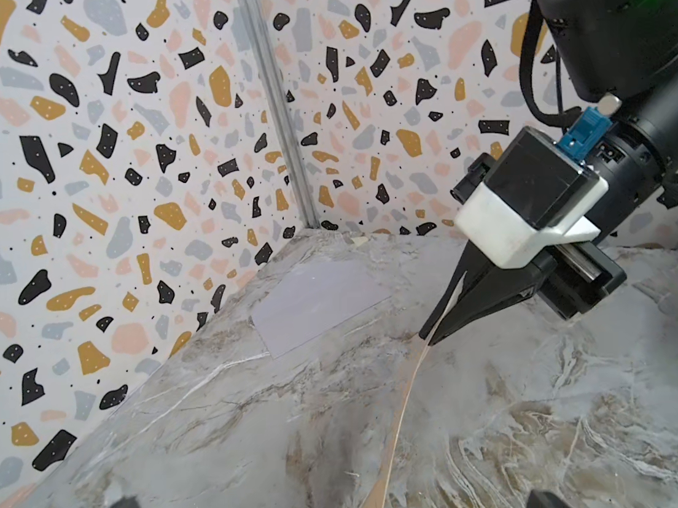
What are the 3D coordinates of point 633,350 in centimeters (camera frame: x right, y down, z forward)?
(35.6, 11.0, 49.7)

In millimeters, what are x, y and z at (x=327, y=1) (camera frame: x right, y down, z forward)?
(-22, -426, 788)

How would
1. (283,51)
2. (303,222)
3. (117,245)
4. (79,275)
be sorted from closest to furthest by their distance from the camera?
(79,275), (117,245), (283,51), (303,222)

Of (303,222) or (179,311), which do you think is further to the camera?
(303,222)

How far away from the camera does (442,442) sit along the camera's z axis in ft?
1.472

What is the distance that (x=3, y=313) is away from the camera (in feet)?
1.711

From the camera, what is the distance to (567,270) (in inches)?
9.92

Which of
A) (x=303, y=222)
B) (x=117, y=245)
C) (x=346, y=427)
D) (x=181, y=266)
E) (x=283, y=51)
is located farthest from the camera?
(x=303, y=222)

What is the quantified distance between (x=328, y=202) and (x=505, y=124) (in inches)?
16.48

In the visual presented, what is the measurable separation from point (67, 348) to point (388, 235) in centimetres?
58.9

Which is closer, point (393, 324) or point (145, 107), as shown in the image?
point (393, 324)

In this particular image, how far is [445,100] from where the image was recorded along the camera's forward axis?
2.521 feet

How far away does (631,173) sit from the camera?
22.6 cm

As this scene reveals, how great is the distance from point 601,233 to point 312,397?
409 millimetres

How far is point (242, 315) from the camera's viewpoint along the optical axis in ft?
2.454

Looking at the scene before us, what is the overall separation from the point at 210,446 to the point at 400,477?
250 millimetres

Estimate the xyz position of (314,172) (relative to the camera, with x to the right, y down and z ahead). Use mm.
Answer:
(-58, -171, 975)

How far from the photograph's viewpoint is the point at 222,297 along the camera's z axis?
2.714 feet

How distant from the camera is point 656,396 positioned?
1.443 feet

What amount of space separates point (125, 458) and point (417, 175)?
685mm

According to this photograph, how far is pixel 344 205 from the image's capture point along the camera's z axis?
3.217 feet

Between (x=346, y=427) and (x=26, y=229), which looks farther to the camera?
(x=26, y=229)

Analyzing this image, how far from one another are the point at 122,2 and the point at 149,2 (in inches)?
1.85
